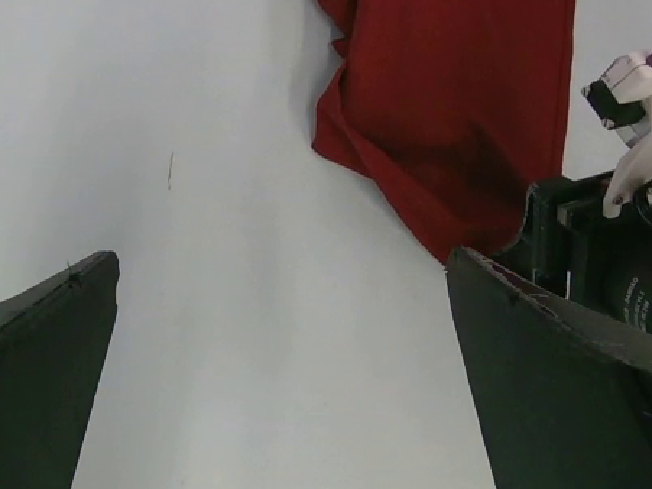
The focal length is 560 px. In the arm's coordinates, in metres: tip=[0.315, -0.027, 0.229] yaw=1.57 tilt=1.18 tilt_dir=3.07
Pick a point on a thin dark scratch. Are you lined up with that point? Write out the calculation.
Thin dark scratch: pixel (169, 174)
Spot straight below the gripper: (228, 318)
Error right in the image ≈ -0.041 m
Error up in the image ≈ 0.091 m
Image right, in the arm's axes = (cos(yaw), sin(yaw)) = (cos(1.57), sin(1.57)) = (0.001, 1.000)
Image up, in the arm's axes = (-sin(yaw), cos(yaw)) = (-1.000, 0.001)
Move = error right · image right + error up · image up = -0.041 · (0.001, 1.000) + 0.091 · (-1.000, 0.001) = (-0.091, -0.041) m
Target = tip + move = (0.315, -0.027) + (-0.091, -0.041) = (0.224, -0.068) m
Length of the move = √((-0.091)² + (-0.041)²) = 0.100 m
Lined up (within 0.02 m)? 0.100 ≥ 0.02, so no
